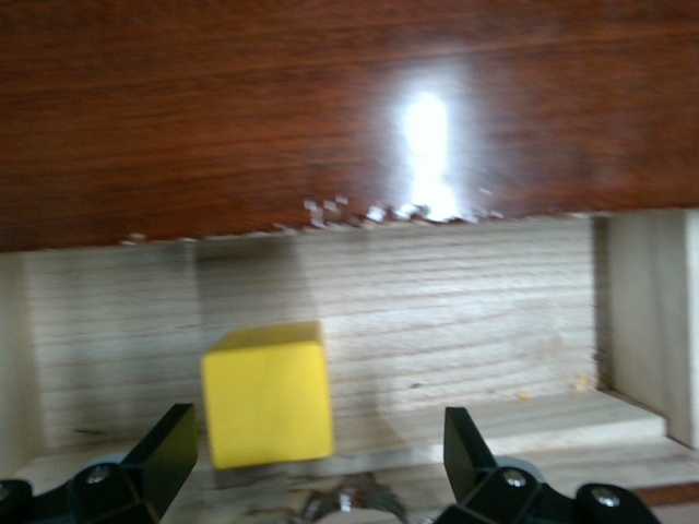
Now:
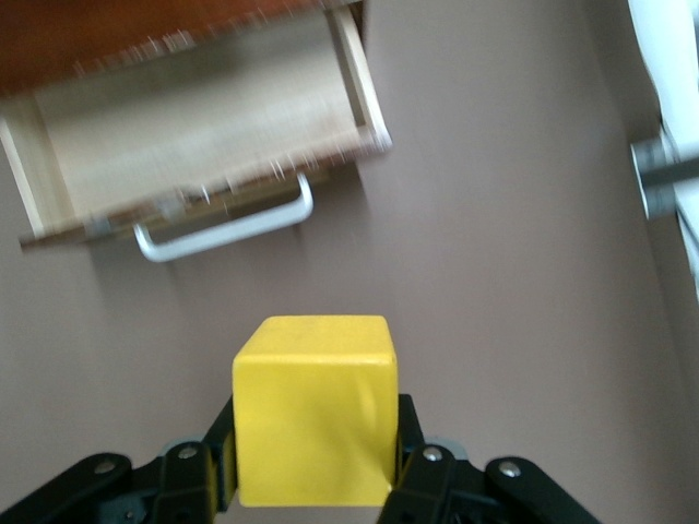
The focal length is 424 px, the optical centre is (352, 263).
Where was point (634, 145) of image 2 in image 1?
out of view
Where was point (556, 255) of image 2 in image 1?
out of view
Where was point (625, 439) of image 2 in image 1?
out of view
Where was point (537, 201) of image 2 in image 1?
out of view
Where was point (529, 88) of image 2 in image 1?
out of view
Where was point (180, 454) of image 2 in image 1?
on the gripper
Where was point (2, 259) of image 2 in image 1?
out of view
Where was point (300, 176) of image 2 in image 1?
hidden
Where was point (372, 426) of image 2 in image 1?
moved
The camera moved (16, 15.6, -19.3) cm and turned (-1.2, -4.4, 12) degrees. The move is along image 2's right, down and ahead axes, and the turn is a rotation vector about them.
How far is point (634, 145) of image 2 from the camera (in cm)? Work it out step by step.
Same point in image 1: out of view, so can't triangulate
Estimated depth ≈ 53.9 cm
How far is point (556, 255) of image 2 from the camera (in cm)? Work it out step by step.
Same point in image 1: out of view, so can't triangulate
Estimated depth ≈ 54.4 cm
